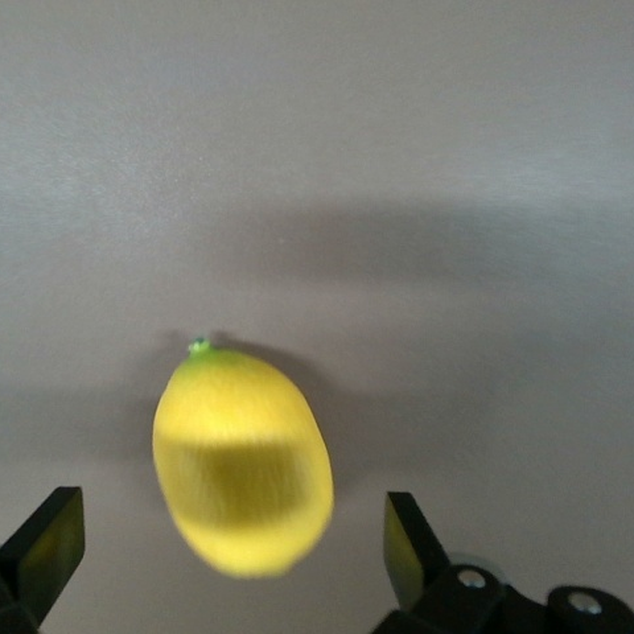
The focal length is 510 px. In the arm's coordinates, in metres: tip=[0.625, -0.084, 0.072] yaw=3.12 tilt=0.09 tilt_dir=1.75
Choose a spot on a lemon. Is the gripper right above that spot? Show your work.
Lemon: at (243, 461)
Where the gripper would land: (236, 490)
Error right in the image ≈ 0.002 m
Error up in the image ≈ 0.009 m
Image right, in the arm's axes = (cos(yaw), sin(yaw)) = (cos(3.12), sin(3.12)) = (-1.000, 0.022)
Image up, in the arm's axes = (-sin(yaw), cos(yaw)) = (-0.022, -1.000)
Move = error right × image right + error up × image up = 0.002 × (-1.000, 0.022) + 0.009 × (-0.022, -1.000) = (-0.002, -0.009) m
New position = tip + move = (0.625, -0.084) + (-0.002, -0.009) = (0.623, -0.093) m
Length of the move = √((-0.002)² + (-0.009)²) = 0.009 m
Lined up (within 0.02 m)? 0.009 < 0.02, so yes
